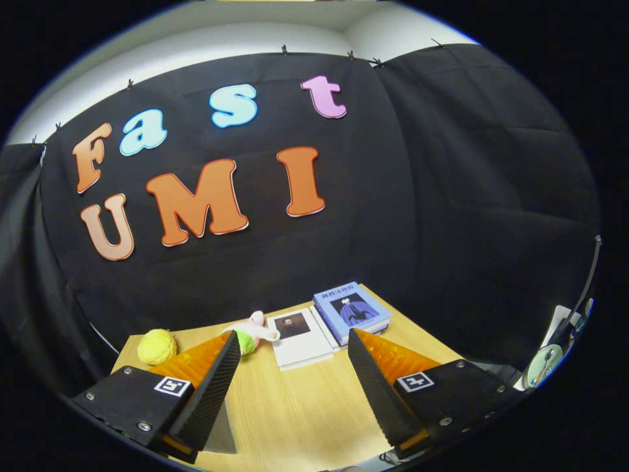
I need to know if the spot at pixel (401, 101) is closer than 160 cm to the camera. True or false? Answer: True.
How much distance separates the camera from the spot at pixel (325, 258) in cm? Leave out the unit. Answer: 90.3
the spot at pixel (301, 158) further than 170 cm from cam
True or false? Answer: False.
